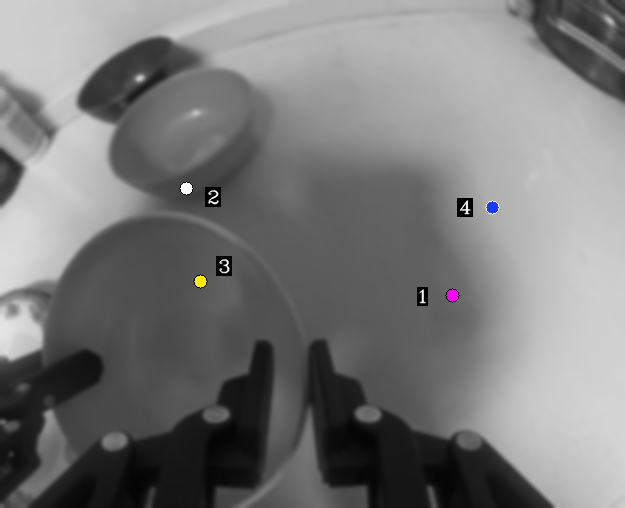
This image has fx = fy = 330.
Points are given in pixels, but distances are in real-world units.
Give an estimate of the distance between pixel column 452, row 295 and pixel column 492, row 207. 7.9 centimeters.
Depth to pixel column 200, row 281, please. 14.8 centimeters.
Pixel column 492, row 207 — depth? 22.4 centimeters.
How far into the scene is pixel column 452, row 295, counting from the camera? 20.3 centimeters.
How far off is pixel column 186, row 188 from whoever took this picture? 22.2 centimeters.
